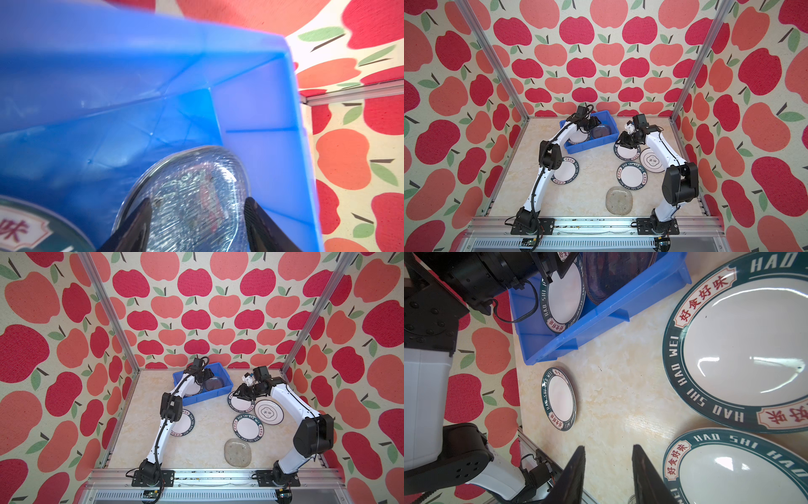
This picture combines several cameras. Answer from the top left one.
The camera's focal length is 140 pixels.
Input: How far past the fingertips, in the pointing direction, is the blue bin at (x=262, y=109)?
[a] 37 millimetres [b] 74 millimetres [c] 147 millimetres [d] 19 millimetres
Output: [b] 74 millimetres
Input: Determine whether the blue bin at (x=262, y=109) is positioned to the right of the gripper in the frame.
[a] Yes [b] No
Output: [a] Yes
